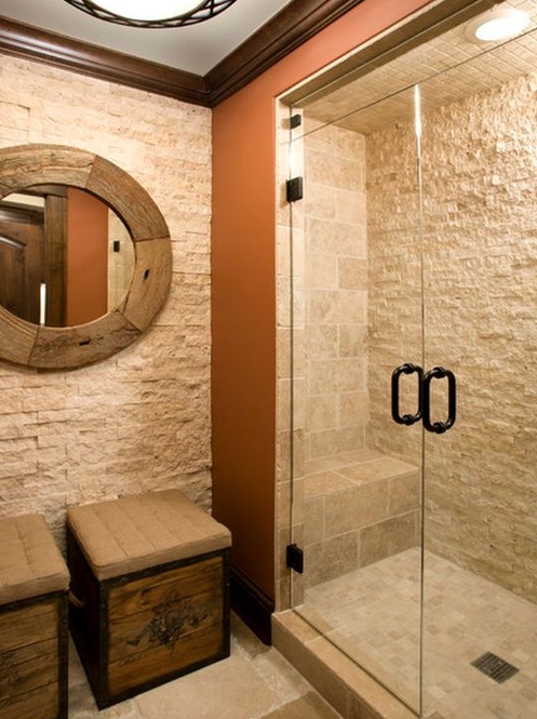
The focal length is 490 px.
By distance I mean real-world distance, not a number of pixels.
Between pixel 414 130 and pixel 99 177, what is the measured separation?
143cm

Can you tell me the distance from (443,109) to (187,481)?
2079mm

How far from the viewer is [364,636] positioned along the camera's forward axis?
1.92m

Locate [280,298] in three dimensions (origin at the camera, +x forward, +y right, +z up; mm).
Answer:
(1933, 46, 239)

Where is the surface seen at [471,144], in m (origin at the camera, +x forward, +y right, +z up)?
(2.30, 0.94, 1.00)

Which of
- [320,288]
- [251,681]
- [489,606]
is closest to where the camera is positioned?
[251,681]

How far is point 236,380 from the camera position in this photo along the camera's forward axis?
7.15 feet

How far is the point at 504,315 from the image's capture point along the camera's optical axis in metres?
2.25

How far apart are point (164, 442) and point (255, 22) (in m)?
1.77

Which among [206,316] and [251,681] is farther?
[206,316]

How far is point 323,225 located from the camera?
264 cm

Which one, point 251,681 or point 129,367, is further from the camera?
point 129,367

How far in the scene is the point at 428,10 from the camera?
1.38 meters

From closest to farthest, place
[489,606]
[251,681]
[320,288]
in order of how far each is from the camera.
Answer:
[251,681], [489,606], [320,288]

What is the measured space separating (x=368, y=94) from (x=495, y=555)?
2.15m

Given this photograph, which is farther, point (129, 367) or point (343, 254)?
point (343, 254)

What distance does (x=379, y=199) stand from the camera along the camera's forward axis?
8.85ft

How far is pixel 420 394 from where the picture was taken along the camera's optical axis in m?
1.66

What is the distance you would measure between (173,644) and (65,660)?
36 centimetres

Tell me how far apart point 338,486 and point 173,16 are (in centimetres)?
195

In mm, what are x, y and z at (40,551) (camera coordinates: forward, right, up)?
(1598, -754, -636)

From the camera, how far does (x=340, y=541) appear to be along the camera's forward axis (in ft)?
7.56

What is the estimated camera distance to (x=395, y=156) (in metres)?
2.57
